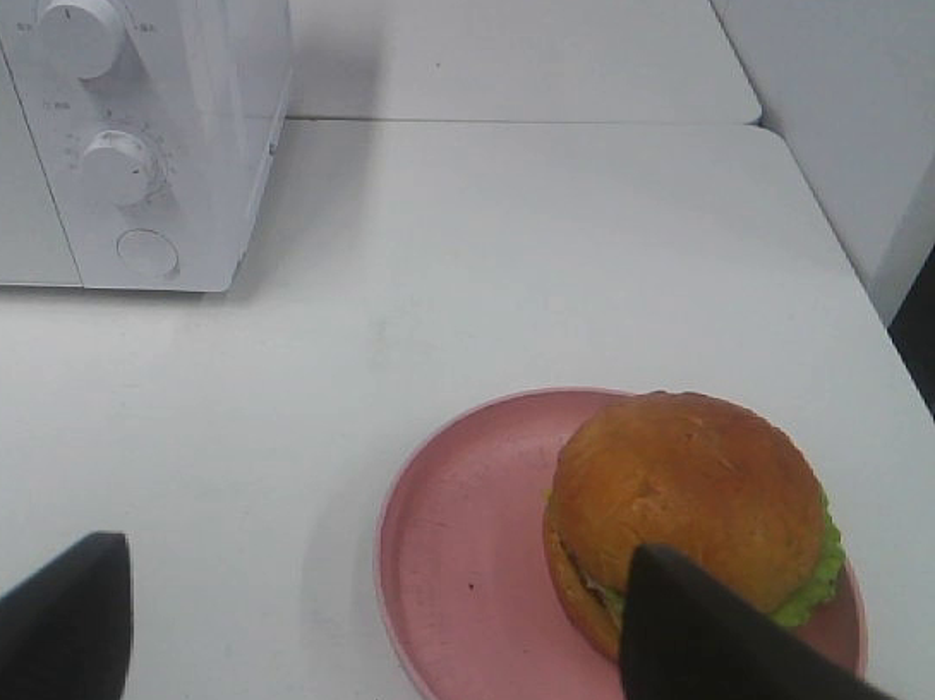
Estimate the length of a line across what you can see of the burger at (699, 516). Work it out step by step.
Physical size: about 11.8 cm
Endpoints: (544, 541), (825, 496)
Apparent size = sqrt((825 - 544)^2 + (541 - 496)^2) = 285 px
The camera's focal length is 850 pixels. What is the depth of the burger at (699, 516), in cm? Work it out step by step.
Depth = focal length * physical size / apparent size = 850 * 11.8 / 285 = 35.2 cm
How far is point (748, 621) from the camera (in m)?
0.099
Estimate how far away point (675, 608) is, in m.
0.106
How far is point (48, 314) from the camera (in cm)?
54.5
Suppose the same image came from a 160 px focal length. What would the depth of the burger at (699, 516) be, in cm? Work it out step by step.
Depth = focal length * physical size / apparent size = 160 * 11.8 / 285 = 6.6 cm
